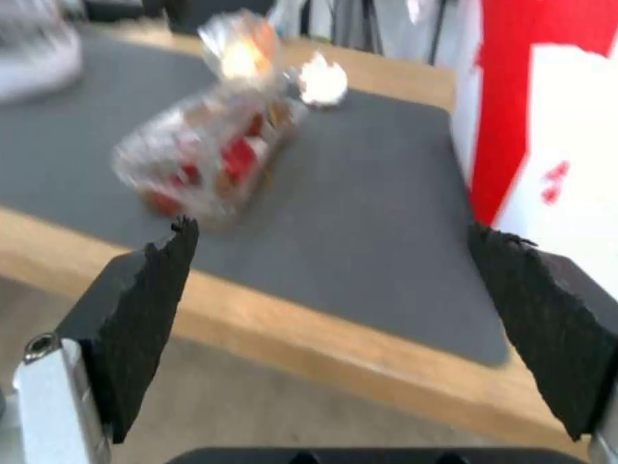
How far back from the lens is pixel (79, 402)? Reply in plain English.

It's roughly 2.3 inches from the lens.

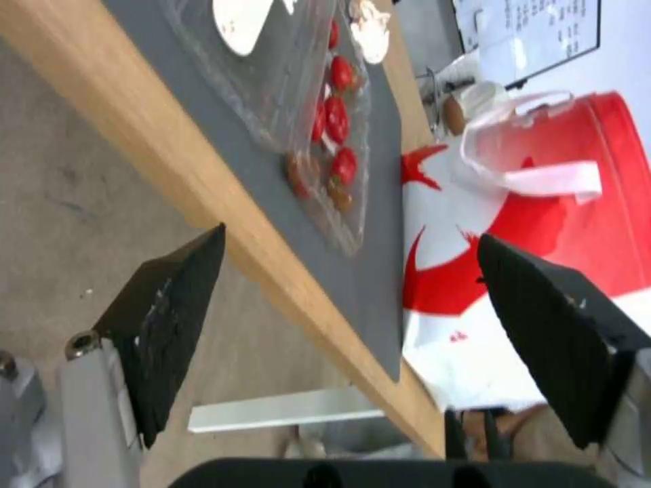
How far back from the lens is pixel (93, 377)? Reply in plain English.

It's roughly 2.6 inches from the lens.

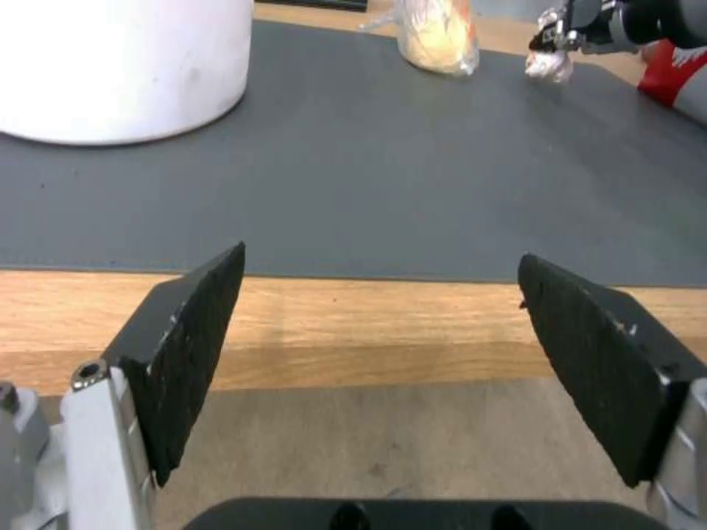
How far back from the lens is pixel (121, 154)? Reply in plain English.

It's roughly 8.5 inches from the lens.

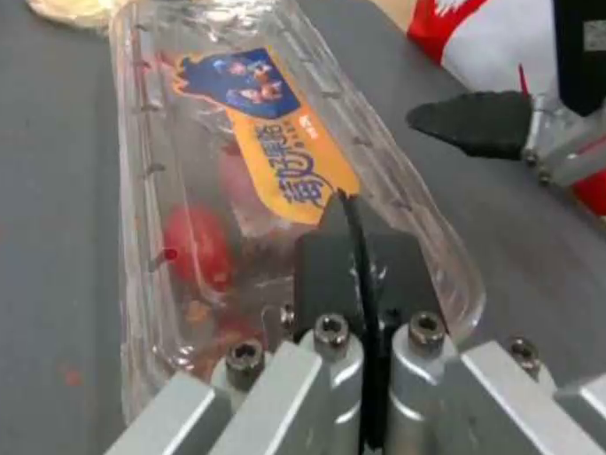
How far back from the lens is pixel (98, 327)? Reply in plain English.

It's roughly 5.9 inches from the lens.

